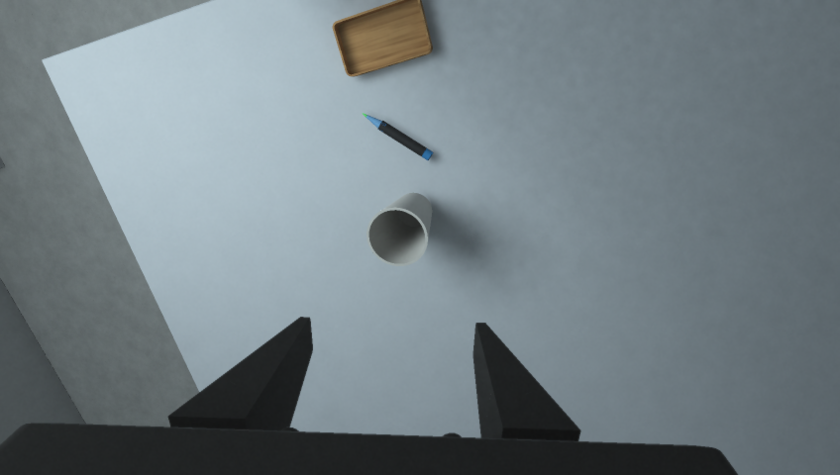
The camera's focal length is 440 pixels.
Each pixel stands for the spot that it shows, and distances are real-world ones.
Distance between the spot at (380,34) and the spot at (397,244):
10.3in
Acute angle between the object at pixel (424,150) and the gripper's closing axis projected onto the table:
29 deg
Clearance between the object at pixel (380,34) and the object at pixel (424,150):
1.8in
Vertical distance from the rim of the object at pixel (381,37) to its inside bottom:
0.5in
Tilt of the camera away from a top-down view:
23 deg
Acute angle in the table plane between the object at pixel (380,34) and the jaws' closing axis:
17 deg
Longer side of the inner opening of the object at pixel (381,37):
4.2in
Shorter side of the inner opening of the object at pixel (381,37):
2.4in
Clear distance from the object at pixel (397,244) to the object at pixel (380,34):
6.3in
